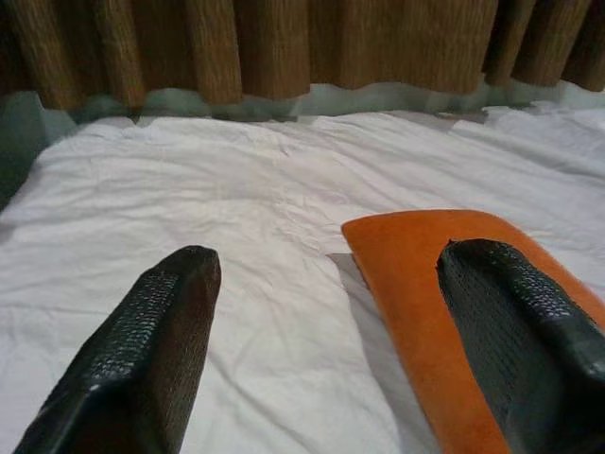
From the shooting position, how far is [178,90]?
83.1 cm

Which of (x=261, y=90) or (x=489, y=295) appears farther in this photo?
(x=261, y=90)

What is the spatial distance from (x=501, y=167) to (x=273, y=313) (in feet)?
1.95

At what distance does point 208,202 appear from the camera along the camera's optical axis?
0.61 m

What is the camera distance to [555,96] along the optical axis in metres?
1.02

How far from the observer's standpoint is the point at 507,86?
0.99 m

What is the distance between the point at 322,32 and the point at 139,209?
54.5cm

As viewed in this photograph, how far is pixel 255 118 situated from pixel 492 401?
0.89 m

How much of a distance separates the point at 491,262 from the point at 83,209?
2.072 feet

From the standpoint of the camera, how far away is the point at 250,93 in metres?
0.83

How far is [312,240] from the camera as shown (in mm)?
551

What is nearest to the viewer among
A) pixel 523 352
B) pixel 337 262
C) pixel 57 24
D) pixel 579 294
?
pixel 523 352

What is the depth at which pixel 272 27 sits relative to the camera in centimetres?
73.6

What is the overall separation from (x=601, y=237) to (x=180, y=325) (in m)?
0.72

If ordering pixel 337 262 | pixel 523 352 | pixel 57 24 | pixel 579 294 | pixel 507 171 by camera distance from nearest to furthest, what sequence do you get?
pixel 523 352, pixel 579 294, pixel 337 262, pixel 57 24, pixel 507 171

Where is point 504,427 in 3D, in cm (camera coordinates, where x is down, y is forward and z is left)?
(3.9, 7.4, -3.9)

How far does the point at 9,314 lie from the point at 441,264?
49.1 cm

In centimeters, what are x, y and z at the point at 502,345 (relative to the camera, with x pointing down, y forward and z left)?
(2.3, 7.3, -3.8)

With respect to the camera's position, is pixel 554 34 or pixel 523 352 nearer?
pixel 523 352

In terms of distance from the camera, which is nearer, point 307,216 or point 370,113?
point 307,216

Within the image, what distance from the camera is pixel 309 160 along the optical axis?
751 mm

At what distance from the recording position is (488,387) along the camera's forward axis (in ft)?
0.26

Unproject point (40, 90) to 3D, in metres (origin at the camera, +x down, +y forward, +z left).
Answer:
(-0.252, 0.696, 0.489)
